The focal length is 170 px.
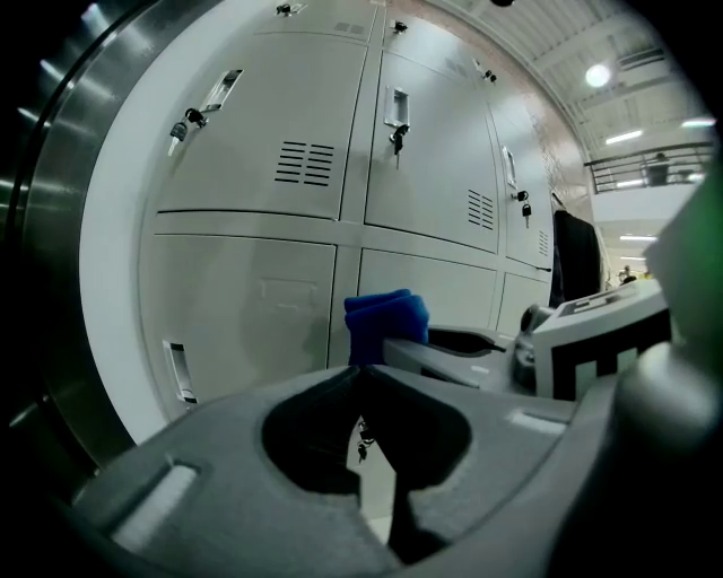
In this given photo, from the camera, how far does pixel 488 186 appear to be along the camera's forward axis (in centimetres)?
25.5

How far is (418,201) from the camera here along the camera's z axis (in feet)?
0.731

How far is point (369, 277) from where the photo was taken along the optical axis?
217mm

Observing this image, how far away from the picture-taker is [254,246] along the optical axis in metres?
0.180

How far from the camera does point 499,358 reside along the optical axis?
0.088 metres

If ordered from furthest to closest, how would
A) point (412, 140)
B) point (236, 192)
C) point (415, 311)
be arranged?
point (412, 140), point (236, 192), point (415, 311)

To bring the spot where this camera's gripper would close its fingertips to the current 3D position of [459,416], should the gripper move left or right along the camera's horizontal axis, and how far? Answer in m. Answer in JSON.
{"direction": "right", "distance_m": 0.028}

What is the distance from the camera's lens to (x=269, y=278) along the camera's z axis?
0.617 feet

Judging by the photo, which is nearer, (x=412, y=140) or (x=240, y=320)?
(x=240, y=320)

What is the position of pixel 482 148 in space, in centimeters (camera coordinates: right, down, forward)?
(24.7, -28.2, 24.6)

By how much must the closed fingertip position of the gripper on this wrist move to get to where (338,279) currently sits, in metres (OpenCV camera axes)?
(-0.037, -0.062, 0.098)

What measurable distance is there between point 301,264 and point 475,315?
0.963 ft

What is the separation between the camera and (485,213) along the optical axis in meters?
0.256

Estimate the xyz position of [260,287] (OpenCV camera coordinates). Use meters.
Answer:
(-0.121, 0.001, 0.186)

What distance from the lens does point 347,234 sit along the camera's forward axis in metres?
0.205

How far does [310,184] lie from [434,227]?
18.0cm

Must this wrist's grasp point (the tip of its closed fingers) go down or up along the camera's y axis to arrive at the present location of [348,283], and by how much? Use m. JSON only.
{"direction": "up", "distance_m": 0.057}

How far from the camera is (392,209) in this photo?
0.706ft

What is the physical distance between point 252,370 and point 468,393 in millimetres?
243

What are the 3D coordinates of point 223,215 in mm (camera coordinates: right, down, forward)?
(-169, -88, 166)

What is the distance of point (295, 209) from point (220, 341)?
0.194 meters

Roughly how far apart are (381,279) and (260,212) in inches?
6.77

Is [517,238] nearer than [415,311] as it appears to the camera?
No

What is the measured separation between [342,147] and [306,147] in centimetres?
4.8

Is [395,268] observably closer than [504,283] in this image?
Yes

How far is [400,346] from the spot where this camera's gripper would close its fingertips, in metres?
0.030

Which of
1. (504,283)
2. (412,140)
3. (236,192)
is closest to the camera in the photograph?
(236,192)
